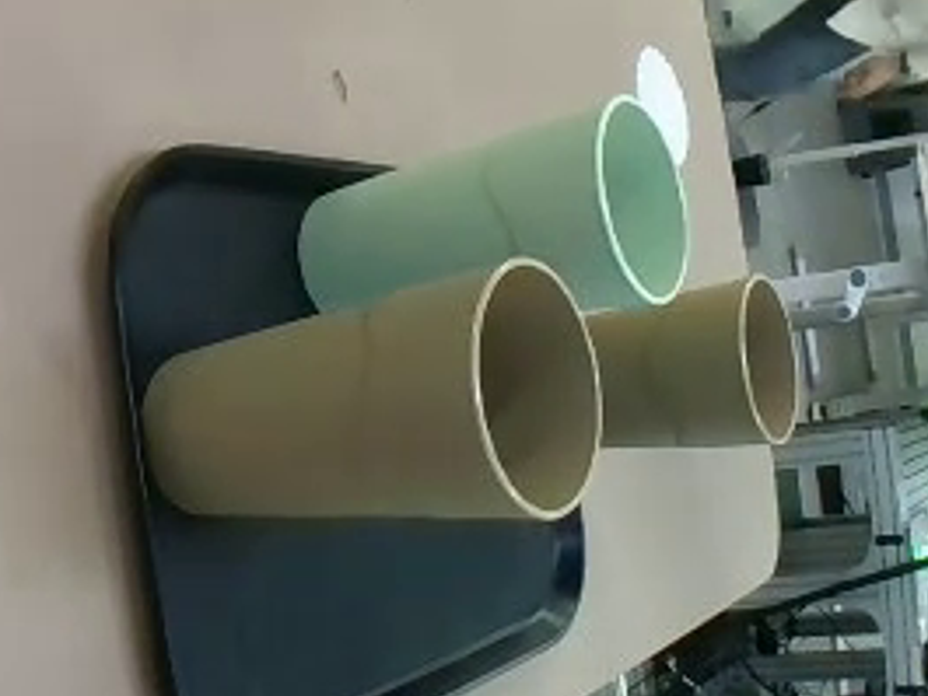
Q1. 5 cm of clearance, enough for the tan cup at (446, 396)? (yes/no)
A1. no

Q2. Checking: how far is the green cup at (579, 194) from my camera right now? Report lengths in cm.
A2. It's about 47.8 cm away.

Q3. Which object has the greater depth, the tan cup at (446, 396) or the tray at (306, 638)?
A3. It's the tray.

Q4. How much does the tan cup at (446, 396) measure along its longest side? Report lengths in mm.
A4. I'd say 168 mm.

